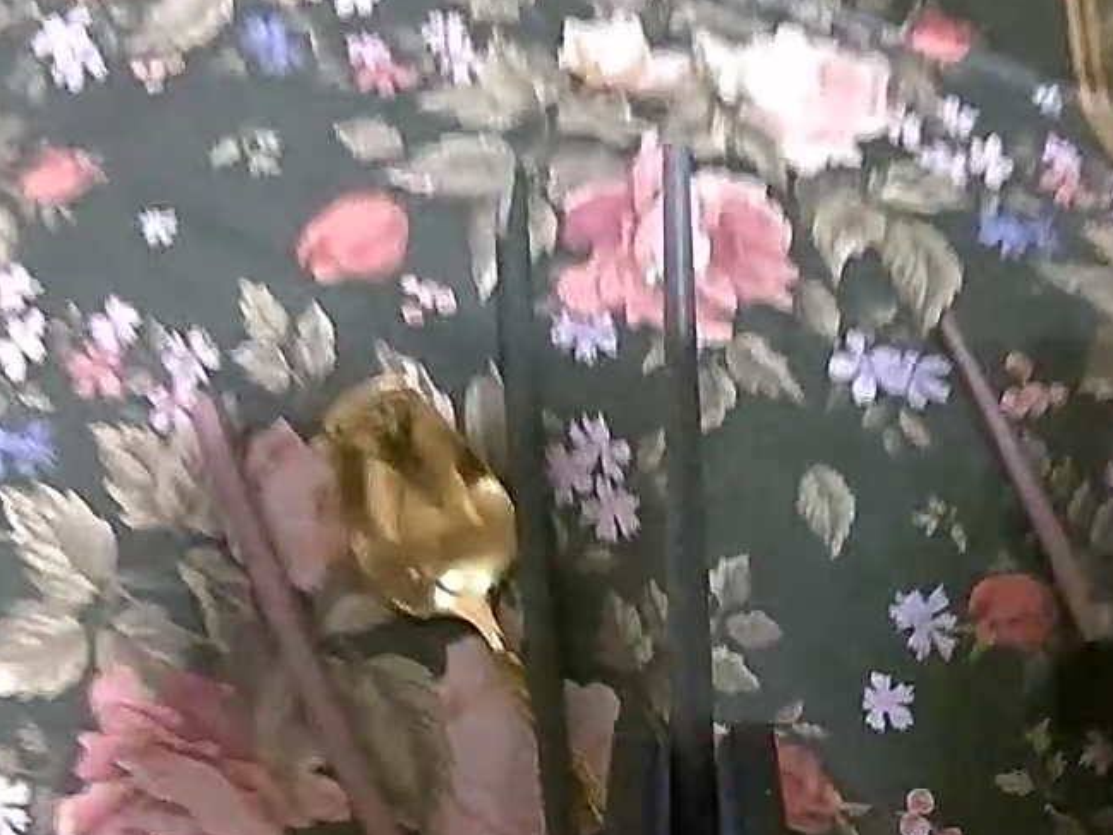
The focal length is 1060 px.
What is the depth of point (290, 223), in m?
0.237
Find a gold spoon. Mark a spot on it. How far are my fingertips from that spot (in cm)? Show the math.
Where the fingertips would meet: pixel (697, 770), depth ≈ 13.1 cm
Gold spoon: pixel (422, 506), depth ≈ 20.5 cm
Forward = object depth - fingertip depth = 20.5 - 13.1 = 7.4 cm
Right of the fingertips ≈ -5.5 cm
Down from the fingertips ≈ -3.3 cm
Total distance = √(forward² + right² + down²) = √(7.4² + (-5.5)² + (-3.3)²) = 9.8 cm
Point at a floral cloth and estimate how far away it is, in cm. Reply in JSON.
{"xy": [1040, 283], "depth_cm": 26.7}
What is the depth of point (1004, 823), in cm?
19.7
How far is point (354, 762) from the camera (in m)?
0.186
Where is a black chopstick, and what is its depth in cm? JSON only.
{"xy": [523, 455], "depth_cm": 21.8}
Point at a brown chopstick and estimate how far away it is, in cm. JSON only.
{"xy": [369, 791], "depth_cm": 18.5}
